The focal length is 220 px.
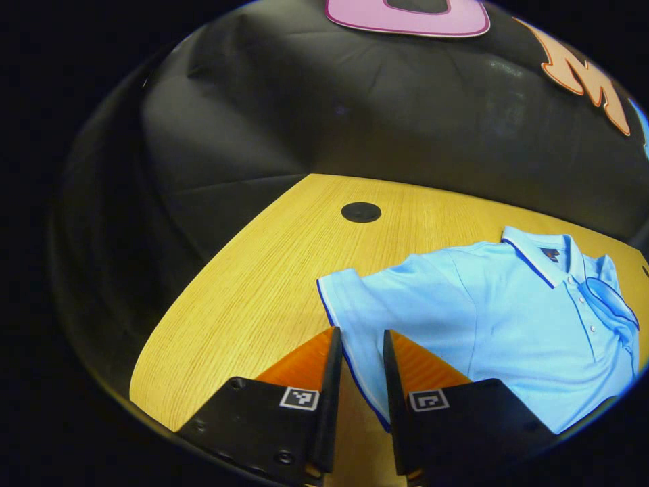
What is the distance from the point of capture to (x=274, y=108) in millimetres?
314

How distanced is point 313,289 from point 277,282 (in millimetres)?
34

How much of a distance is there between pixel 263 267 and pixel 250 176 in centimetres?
28.6

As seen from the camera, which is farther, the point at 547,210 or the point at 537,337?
the point at 547,210

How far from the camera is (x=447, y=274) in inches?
6.93

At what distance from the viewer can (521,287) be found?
0.149 metres

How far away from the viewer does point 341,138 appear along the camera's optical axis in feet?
1.087

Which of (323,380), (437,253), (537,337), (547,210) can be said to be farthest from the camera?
(547,210)

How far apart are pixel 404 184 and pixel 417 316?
0.283 metres

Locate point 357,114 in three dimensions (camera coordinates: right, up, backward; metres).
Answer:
(0.042, 0.237, -0.290)

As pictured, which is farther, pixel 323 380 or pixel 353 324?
pixel 353 324

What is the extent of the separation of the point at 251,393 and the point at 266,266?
15.0 cm

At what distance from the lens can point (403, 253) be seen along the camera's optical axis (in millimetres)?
207

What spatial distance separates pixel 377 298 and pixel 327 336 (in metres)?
0.057

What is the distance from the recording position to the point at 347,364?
0.121 m

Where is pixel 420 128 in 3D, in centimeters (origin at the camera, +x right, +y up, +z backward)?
(13.9, 20.9, -27.0)

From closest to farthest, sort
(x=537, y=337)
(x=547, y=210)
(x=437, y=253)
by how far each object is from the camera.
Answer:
(x=537, y=337)
(x=437, y=253)
(x=547, y=210)

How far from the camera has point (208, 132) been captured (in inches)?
13.41

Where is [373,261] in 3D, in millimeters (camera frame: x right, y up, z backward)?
(46, -19, -201)

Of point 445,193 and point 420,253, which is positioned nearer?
point 420,253

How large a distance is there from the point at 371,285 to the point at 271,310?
3.40 inches

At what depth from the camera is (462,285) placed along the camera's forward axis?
164 millimetres

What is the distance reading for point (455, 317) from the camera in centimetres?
13.8
